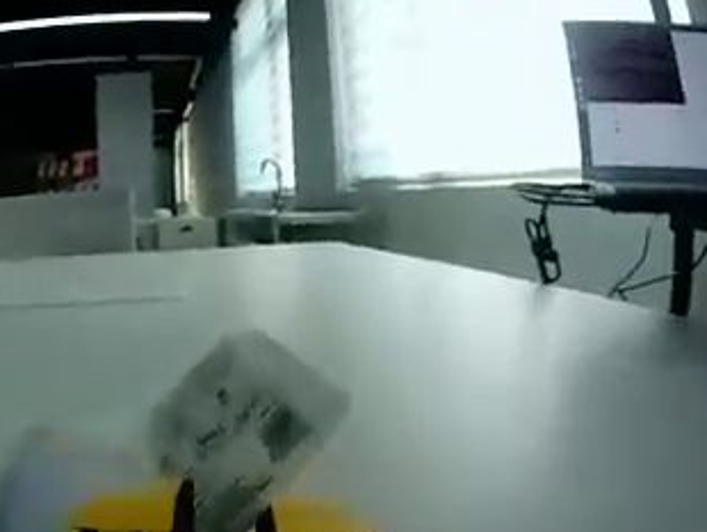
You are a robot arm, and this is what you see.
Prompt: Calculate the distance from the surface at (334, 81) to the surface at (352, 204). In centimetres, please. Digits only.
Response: 62

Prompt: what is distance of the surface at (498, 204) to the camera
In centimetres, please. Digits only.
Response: 135

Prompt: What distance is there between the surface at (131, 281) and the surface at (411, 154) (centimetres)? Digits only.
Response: 135

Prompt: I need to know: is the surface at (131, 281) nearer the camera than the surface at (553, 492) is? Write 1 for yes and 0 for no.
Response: 0

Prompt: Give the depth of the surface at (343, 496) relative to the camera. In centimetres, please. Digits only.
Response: 17

